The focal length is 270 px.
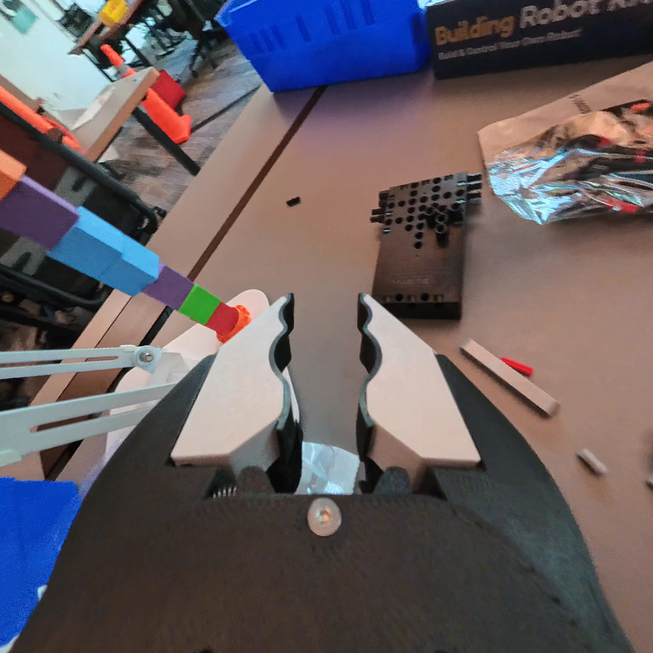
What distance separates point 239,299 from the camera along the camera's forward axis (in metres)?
0.283

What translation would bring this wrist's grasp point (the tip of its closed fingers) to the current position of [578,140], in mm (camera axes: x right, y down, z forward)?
(166, -107, 29)

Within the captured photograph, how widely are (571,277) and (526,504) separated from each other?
0.540ft

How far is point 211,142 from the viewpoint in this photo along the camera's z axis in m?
2.344

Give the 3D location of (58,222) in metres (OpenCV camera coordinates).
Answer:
(-0.143, -0.055, 0.146)

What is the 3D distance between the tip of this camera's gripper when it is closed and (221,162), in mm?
406

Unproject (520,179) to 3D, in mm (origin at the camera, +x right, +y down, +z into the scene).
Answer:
(132, -100, 186)

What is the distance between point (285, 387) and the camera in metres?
0.080

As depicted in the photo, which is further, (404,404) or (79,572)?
(404,404)

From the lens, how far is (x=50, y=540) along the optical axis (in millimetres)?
228

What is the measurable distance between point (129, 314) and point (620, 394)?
48.9 centimetres

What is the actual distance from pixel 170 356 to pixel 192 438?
10.05 inches

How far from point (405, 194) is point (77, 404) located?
9.54 inches

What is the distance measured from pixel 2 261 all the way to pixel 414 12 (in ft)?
4.293

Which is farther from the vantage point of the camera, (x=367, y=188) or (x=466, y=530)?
(x=367, y=188)

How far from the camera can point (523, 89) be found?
227 millimetres

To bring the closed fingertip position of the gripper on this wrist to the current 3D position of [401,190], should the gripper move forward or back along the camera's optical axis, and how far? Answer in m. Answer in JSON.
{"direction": "forward", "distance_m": 0.063}

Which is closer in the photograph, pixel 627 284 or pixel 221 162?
pixel 627 284

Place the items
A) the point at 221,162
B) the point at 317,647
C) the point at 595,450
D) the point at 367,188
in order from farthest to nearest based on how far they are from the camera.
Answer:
the point at 221,162, the point at 367,188, the point at 595,450, the point at 317,647

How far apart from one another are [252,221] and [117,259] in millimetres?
189

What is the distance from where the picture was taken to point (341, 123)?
1.072 ft

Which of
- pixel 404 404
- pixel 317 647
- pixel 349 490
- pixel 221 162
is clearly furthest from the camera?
pixel 221 162

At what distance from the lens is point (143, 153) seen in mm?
3141

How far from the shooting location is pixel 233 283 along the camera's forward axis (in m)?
0.303

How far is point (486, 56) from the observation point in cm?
23.8

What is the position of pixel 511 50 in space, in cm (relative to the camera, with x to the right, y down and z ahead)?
(15.2, -22.7, 22.6)

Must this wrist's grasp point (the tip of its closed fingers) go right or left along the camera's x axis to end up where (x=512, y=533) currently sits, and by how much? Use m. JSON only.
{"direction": "right", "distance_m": 0.034}
